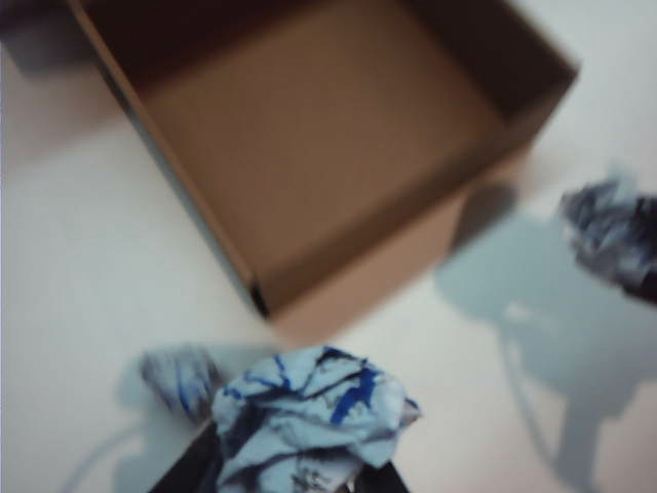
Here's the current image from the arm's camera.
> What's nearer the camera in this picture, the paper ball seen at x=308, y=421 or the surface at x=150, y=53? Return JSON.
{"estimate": "paper ball seen at x=308, y=421"}
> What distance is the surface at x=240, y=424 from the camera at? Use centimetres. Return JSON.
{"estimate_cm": 8.7}
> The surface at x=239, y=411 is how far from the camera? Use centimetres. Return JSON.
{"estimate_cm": 8.8}
